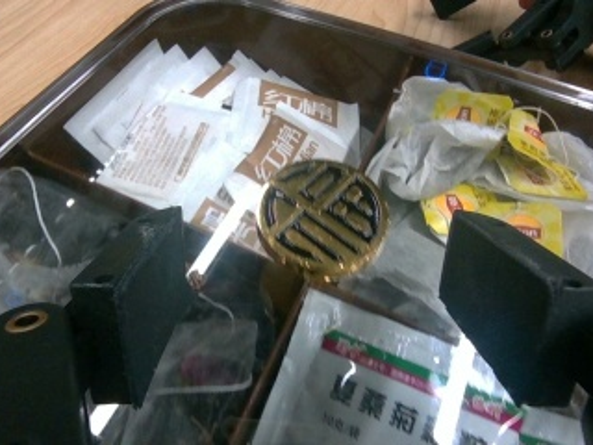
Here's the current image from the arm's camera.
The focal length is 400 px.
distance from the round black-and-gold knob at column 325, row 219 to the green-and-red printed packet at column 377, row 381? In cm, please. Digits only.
5.4
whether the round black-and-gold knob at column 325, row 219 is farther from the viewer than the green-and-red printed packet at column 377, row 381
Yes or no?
No.
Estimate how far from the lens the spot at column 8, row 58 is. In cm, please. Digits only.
25.5
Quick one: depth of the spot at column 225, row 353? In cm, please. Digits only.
11.0
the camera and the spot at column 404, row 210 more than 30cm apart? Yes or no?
No.
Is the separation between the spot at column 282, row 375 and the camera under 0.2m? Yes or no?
Yes.
